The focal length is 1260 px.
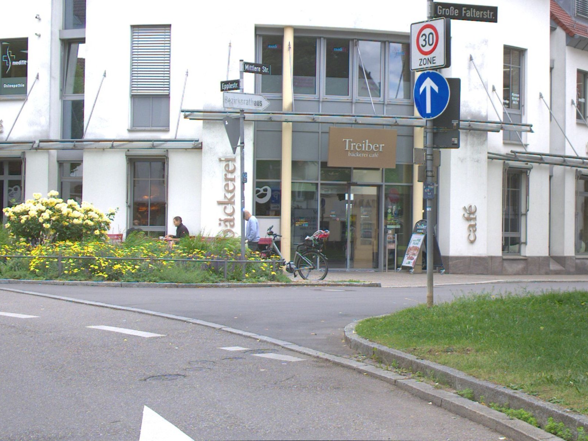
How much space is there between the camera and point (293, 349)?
12.7 metres

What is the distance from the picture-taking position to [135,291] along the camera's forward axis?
69.3ft

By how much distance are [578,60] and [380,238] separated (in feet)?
27.9

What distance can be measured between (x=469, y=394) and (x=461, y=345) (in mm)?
2344

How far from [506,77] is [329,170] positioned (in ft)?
19.7

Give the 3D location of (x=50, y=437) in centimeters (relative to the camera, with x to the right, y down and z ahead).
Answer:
(-157, 140, 818)

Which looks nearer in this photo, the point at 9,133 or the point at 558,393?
the point at 558,393

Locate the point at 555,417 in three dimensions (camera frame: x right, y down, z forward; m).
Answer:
(1.61, 1.21, 7.74)

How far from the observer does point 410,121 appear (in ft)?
103

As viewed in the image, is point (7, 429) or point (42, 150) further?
point (42, 150)

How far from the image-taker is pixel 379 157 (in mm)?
32389

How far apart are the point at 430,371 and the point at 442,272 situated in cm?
2367

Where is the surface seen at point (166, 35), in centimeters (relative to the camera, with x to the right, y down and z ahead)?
(-331, -476, 3272)

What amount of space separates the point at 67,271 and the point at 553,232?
17737mm

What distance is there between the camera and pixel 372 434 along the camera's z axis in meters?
8.16

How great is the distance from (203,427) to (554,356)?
3.07 m

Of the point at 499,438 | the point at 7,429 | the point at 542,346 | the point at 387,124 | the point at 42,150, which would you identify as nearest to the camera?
the point at 499,438

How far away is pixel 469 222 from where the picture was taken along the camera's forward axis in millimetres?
33573

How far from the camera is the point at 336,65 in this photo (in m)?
32.7

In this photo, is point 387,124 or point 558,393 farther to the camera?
point 387,124

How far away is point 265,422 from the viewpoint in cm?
858

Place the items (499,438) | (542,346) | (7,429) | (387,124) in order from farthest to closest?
(387,124), (542,346), (7,429), (499,438)

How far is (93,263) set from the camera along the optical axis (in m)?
23.0
